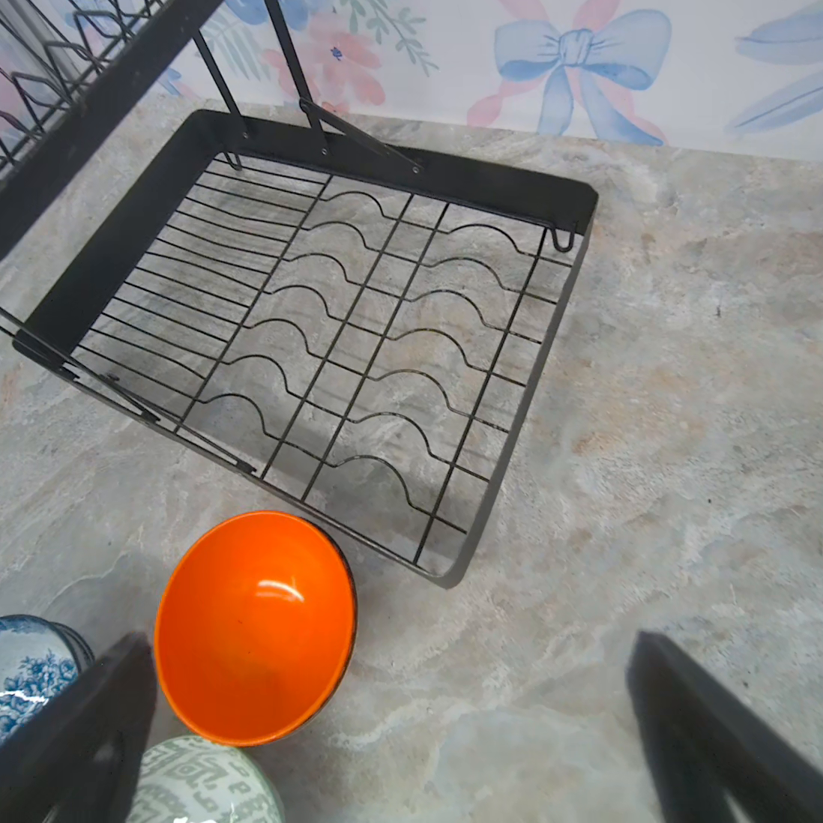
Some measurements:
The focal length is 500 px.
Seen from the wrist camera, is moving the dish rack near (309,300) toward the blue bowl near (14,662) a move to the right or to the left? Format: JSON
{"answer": "left"}
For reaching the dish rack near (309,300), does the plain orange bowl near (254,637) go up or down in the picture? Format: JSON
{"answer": "up"}
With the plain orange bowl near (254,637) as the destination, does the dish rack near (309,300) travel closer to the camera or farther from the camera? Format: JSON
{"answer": "closer"}
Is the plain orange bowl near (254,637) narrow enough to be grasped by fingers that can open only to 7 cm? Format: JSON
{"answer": false}
